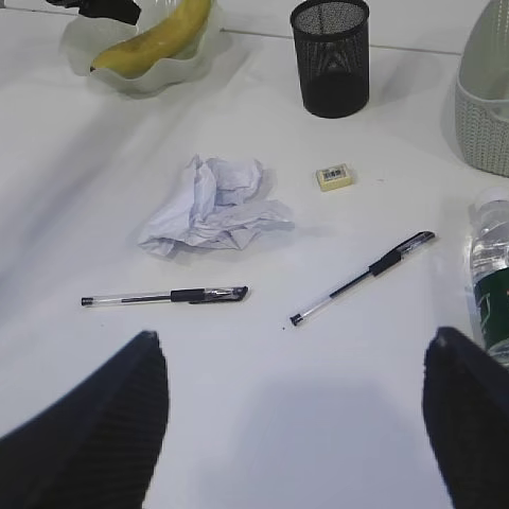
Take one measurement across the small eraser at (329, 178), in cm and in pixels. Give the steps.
Physical size ≈ 3.3 cm
Opposite edges: (318, 182), (350, 173)
Apparent size = √((350 - 318)² + (182 - 173)²) = 33 px
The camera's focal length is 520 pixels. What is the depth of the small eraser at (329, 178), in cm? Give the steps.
Distance from the camera = focal length · physical size / apparent size = 520 · 3.3 / 33 = 52.0 cm
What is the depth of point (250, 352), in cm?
42.4
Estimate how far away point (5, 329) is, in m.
0.472
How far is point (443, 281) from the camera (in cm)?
44.4
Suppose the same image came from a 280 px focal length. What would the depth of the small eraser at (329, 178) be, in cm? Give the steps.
Distance from the camera = focal length · physical size / apparent size = 280 · 3.3 / 33 = 28.0 cm
